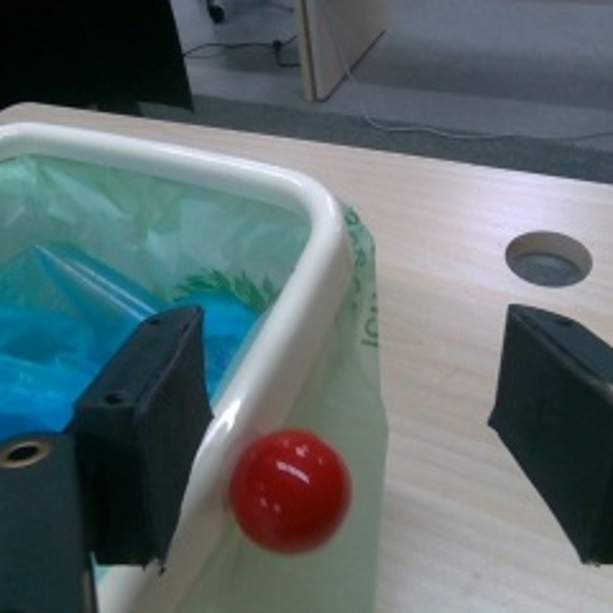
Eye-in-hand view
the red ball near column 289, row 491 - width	2.4 centimeters.
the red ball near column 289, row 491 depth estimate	10.9 centimeters.
